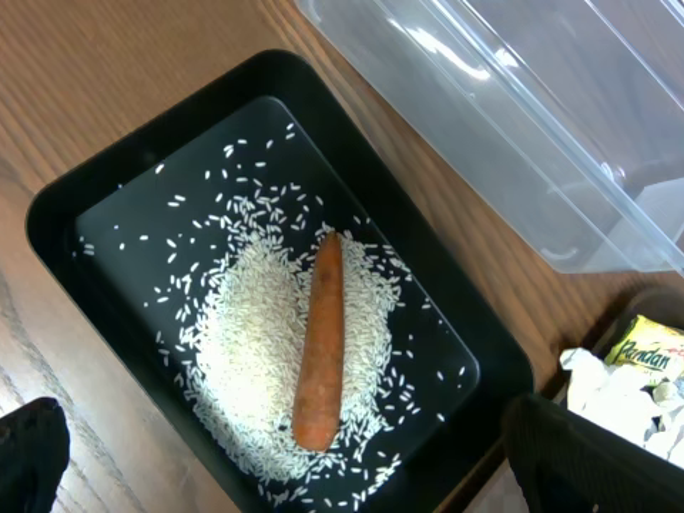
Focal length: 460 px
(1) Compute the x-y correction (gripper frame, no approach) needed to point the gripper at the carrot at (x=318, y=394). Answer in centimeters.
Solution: right: 2.1, then down: 11.3
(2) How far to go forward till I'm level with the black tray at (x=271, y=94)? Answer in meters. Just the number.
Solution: 0.249
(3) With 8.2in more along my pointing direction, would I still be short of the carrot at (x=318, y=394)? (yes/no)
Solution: No.
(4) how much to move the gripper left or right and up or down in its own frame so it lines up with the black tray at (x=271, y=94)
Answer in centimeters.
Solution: left: 0.7, then up: 3.4
